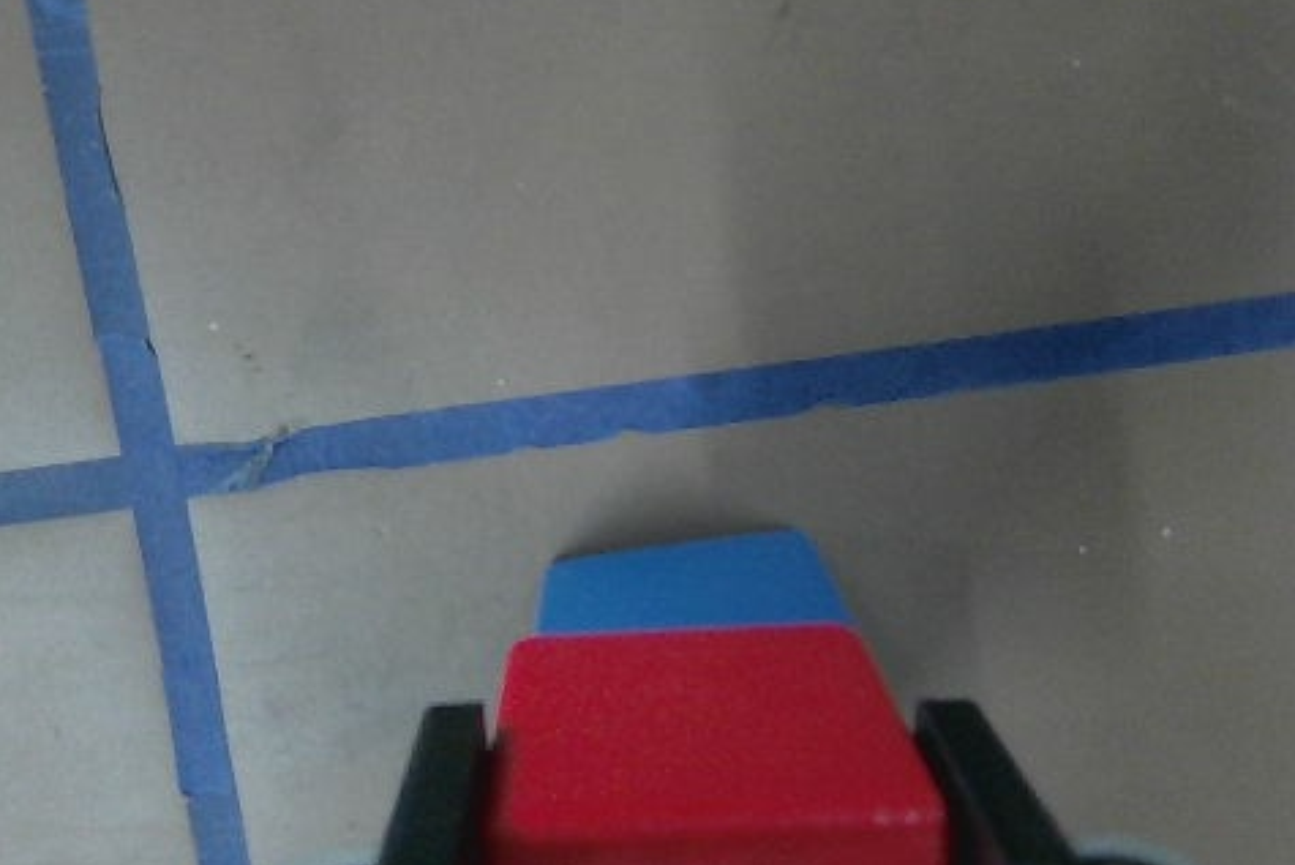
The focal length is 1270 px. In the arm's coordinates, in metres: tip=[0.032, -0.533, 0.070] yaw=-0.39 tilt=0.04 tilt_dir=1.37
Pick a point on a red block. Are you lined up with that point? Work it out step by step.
Red block: pixel (718, 798)
Going straight down, the gripper lands at: (698, 770)
Offset right in the image ≈ 0.000 m
Offset up in the image ≈ 0.008 m, ignoring height (the point only appears below the landing spot because of the viewpoint)
Image right, in the arm's axes = (cos(yaw), sin(yaw)) = (cos(-0.39), sin(-0.39)) = (0.925, -0.380)
Image up, in the arm's axes = (-sin(yaw), cos(yaw)) = (0.380, 0.925)
Move = offset right × image right + offset up × image up = 0.000 × (0.925, -0.380) + 0.008 × (0.380, 0.925) = (0.003, 0.007) m
New position = tip + move = (0.032, -0.533) + (0.003, 0.007) = (0.035, -0.526) m
Distance to move = √(0.003² + 0.007²) = 0.008 m
Lined up (within 0.02 m)? 0.008 < 0.02, so yes
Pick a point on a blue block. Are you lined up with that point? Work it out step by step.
Blue block: pixel (753, 579)
Going straight down, the gripper lands at: (698, 770)
Offset right in the image ≈ 0.012 m
Offset up in the image ≈ 0.009 m
Image right, in the arm's axes = (cos(yaw), sin(yaw)) = (cos(-0.39), sin(-0.39)) = (0.925, -0.380)
Image up, in the arm's axes = (-sin(yaw), cos(yaw)) = (0.380, 0.925)
Move = offset right × image right + offset up × image up = 0.012 × (0.925, -0.380) + 0.009 × (0.380, 0.925) = (0.015, 0.004) m
New position = tip + move = (0.032, -0.533) + (0.015, 0.004) = (0.047, -0.529) m
Distance to move = √(0.015² + 0.004²) = 0.016 m
Lined up (within 0.02 m)? 0.016 < 0.02, so yes
